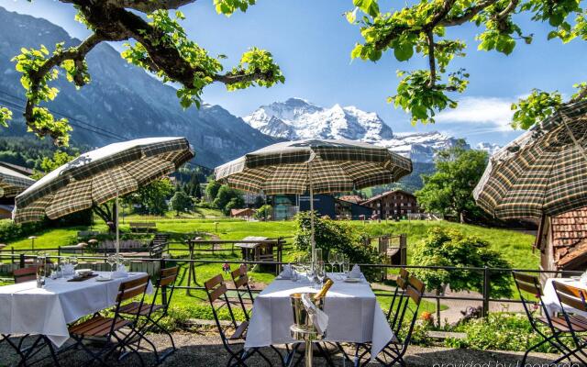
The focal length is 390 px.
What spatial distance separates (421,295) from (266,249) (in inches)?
647

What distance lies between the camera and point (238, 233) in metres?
37.0

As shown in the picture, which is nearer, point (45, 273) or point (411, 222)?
point (45, 273)

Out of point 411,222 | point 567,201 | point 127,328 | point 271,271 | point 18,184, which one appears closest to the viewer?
point 567,201

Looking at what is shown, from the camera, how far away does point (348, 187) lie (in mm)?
6277

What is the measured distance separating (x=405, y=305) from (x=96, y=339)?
381cm

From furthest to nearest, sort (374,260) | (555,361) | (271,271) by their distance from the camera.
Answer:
(271,271) > (374,260) > (555,361)

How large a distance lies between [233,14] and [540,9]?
139 inches

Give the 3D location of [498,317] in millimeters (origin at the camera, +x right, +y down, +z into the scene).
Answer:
(2916, 1912, 5535)

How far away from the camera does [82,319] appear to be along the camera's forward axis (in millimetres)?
5863

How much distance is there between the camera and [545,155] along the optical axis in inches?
177

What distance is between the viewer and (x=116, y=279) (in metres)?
4.62

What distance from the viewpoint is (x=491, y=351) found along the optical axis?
4.61m

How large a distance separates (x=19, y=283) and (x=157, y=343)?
186 cm

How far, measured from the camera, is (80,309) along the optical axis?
396 centimetres

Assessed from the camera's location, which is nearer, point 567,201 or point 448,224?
point 567,201

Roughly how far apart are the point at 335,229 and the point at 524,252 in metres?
26.5

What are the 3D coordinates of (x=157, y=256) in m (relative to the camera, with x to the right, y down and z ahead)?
(-5.22, 2.79, 14.90)

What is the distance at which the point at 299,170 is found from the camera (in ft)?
20.1

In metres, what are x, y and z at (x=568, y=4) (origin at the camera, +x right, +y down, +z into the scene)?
(2.70, -1.76, 3.82)

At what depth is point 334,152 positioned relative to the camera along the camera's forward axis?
3996 mm

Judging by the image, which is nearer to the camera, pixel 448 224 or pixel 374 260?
pixel 374 260

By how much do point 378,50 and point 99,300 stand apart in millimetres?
4012
